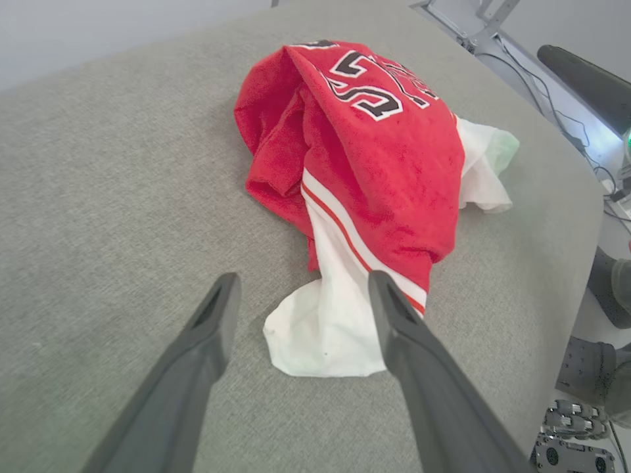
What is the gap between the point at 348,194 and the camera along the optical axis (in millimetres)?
186

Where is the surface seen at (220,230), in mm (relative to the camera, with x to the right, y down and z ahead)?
(-63, -4, 210)

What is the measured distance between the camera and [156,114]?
0.785 ft

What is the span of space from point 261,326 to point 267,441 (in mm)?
60

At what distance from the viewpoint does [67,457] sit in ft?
0.46

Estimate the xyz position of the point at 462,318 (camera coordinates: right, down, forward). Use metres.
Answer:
(0.113, 0.063, 0.253)

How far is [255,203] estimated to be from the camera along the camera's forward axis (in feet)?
0.74

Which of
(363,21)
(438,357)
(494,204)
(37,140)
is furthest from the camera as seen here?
(363,21)

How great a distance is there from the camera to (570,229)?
0.36 m

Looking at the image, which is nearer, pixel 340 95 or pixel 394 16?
pixel 340 95

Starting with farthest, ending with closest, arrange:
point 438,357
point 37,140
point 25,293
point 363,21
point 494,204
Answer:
1. point 363,21
2. point 494,204
3. point 37,140
4. point 25,293
5. point 438,357

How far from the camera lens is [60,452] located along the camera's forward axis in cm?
14.1

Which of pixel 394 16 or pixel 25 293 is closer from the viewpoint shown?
pixel 25 293

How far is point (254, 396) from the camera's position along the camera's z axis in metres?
0.18

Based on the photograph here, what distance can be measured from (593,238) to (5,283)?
0.53 m

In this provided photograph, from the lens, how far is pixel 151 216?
0.20 meters

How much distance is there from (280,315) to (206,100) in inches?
7.30

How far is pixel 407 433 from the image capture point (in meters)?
0.20

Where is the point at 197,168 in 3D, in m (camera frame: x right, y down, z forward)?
(-0.084, -0.048, 0.226)

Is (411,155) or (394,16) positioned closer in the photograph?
(411,155)

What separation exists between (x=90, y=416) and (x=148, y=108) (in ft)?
0.68

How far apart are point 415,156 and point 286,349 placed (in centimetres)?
13.0

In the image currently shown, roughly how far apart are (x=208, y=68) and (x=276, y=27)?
0.11 metres
